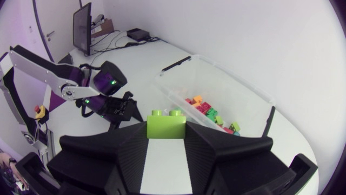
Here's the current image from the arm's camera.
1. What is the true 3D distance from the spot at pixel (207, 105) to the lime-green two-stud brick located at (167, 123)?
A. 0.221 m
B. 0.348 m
B. 0.348 m
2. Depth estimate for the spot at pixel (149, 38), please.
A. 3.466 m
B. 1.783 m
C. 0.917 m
C. 0.917 m
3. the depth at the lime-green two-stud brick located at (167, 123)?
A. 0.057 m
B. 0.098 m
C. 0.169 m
B. 0.098 m
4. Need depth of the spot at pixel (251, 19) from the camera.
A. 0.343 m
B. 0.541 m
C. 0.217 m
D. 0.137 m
A. 0.343 m
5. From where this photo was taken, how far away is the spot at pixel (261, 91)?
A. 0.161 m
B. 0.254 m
B. 0.254 m
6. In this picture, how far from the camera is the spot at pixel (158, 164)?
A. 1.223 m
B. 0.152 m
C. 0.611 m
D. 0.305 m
D. 0.305 m
